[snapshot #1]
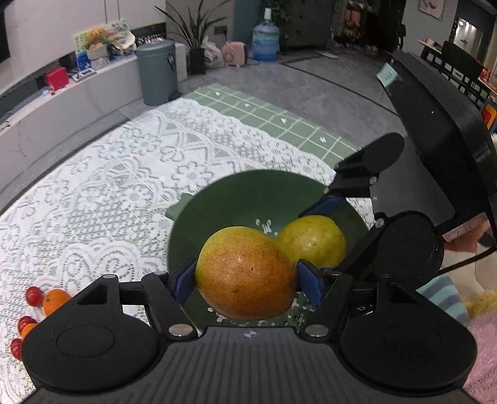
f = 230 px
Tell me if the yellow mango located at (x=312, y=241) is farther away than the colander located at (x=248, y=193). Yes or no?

no

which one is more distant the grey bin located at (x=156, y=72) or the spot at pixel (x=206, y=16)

The spot at pixel (x=206, y=16) is further away.

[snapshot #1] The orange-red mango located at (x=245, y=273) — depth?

It's 11.6 centimeters away.

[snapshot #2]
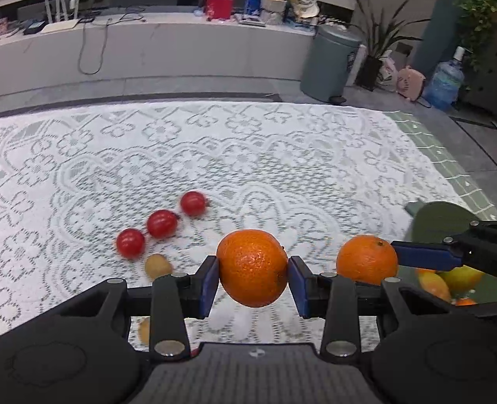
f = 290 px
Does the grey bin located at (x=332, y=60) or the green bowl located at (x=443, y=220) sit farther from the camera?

I think the grey bin.

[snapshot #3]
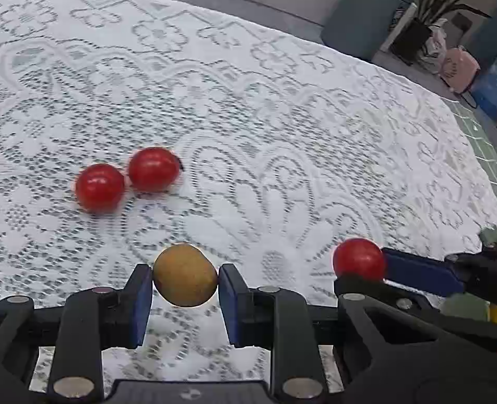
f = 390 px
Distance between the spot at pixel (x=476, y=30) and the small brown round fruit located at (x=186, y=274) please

Roughly 261.2 centimeters.

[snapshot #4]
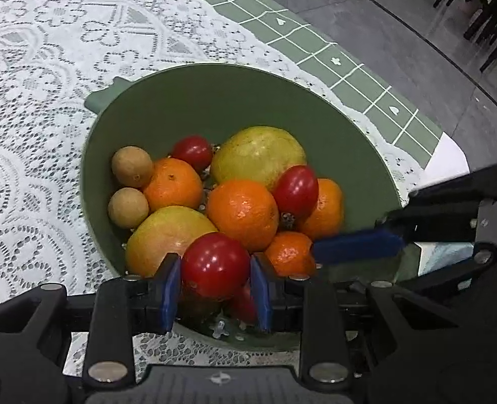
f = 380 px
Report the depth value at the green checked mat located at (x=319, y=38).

48.6 centimeters or so.

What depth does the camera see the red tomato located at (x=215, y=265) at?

Close to 14.8 centimeters.

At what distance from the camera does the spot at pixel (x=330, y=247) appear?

The camera is 21.0 centimeters from the spot at pixel (x=330, y=247).

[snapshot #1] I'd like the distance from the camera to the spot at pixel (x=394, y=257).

Roughly 11.4 centimeters from the viewpoint.

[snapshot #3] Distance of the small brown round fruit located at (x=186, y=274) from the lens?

The depth is 14.6 centimeters.

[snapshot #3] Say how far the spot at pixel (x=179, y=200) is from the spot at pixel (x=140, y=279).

approx 15.0 centimeters

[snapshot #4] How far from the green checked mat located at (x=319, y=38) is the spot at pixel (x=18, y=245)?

Looks like 45.0 centimeters.

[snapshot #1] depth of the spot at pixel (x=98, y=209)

30.5 centimeters, roughly.

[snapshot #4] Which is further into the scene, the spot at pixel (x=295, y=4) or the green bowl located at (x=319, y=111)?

The spot at pixel (x=295, y=4) is farther.

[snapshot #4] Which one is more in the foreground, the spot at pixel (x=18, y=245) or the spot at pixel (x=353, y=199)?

The spot at pixel (x=18, y=245) sits closer.

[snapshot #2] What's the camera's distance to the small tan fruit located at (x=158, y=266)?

Depth: 26.1 centimeters.

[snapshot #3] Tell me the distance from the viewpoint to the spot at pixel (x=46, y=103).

Approximately 26.4 centimeters.

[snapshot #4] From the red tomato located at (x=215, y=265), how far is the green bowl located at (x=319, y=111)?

About 17.0 centimeters, straight-line.

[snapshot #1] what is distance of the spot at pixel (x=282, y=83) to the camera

It's roughly 164.0 centimeters from the lens.

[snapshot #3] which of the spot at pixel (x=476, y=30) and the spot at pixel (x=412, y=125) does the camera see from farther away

The more distant is the spot at pixel (x=476, y=30).

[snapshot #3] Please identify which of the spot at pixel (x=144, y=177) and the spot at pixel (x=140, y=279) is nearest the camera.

Looks like the spot at pixel (x=140, y=279).

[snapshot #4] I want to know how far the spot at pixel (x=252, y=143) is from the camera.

I'd say 25.4 centimeters.

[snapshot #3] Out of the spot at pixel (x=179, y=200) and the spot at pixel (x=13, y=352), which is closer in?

The spot at pixel (x=13, y=352) is closer to the camera.

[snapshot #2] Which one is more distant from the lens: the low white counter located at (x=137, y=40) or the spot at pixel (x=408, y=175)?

Farther: the low white counter located at (x=137, y=40)

